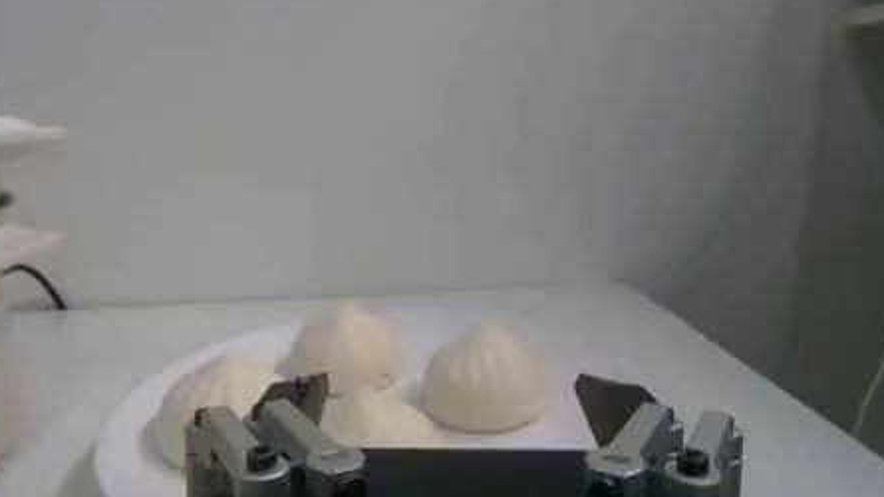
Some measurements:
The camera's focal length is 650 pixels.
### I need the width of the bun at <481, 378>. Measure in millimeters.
72 mm

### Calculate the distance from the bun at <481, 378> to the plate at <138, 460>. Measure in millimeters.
I'd say 189 mm.

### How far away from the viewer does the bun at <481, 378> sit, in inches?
The depth is 14.9 in.

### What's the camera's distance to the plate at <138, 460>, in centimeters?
Looks like 33.5 cm.

